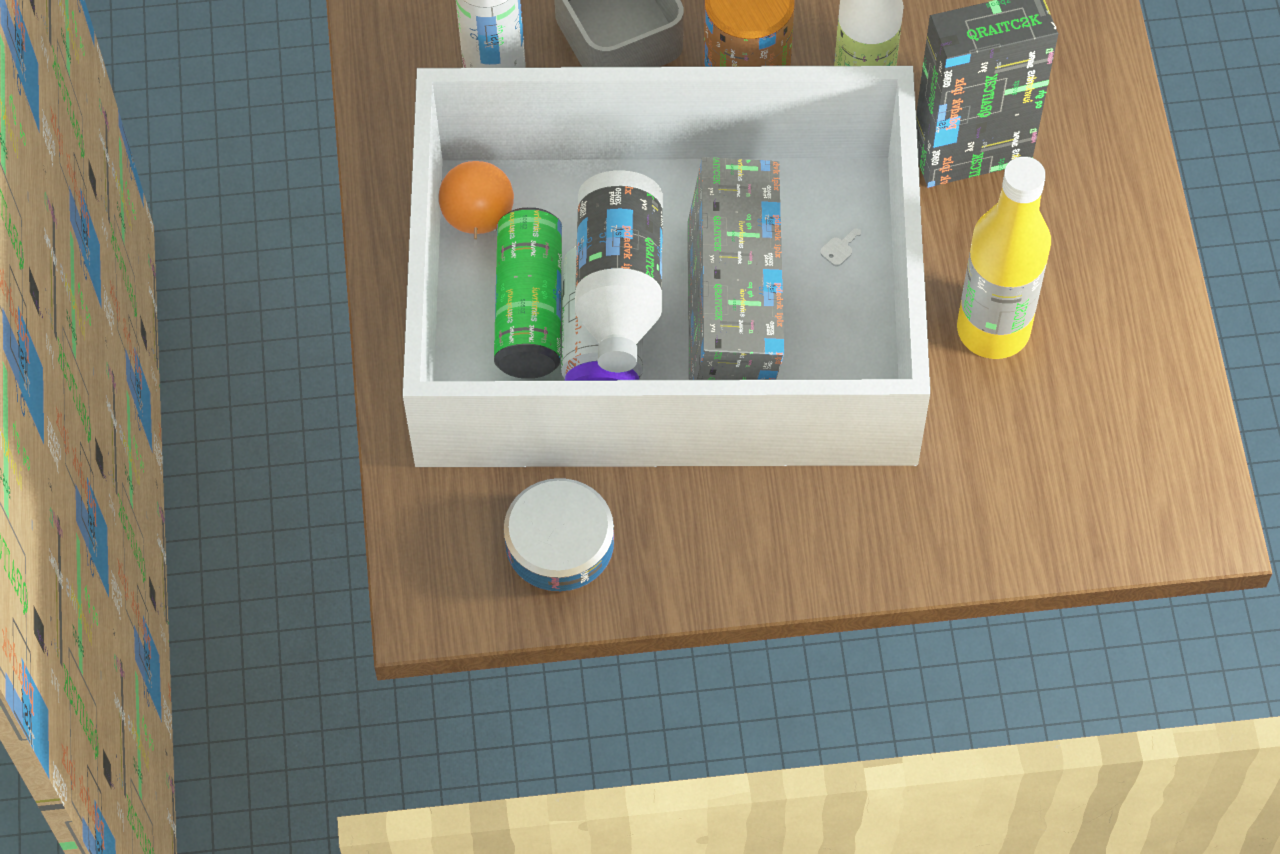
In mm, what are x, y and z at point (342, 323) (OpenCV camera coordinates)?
(-345, -120, 3325)

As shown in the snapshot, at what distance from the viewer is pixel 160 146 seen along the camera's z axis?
11.287 feet

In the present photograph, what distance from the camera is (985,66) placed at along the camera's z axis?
225.8 centimetres

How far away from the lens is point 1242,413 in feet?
10.696

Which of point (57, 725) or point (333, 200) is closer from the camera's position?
point (57, 725)

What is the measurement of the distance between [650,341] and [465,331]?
15.1cm

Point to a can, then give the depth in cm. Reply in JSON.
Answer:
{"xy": [748, 33], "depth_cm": 234.3}

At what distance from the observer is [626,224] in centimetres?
222.9

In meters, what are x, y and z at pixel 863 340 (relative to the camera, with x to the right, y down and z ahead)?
(0.182, -0.070, 2.330)

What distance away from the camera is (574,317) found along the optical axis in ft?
7.474

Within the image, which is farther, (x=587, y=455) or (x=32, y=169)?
(x=32, y=169)

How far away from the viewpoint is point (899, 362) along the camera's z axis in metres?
2.303

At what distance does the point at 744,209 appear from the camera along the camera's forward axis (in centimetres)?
226.9

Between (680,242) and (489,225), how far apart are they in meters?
0.160

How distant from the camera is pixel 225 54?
3.501 m

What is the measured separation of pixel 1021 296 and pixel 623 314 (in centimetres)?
31.3

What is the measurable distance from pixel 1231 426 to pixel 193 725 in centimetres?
128.9

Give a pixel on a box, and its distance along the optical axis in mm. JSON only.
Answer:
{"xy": [735, 271], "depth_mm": 2242}

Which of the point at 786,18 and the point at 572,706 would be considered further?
the point at 572,706
